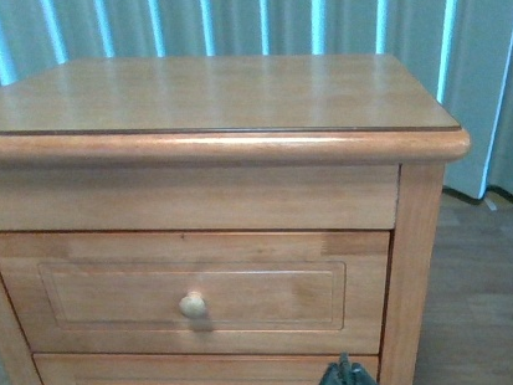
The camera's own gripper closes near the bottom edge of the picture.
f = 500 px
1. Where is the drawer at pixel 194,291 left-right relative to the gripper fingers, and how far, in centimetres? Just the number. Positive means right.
-10.5
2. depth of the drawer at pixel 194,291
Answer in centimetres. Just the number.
48.0
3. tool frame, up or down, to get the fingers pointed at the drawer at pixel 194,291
down
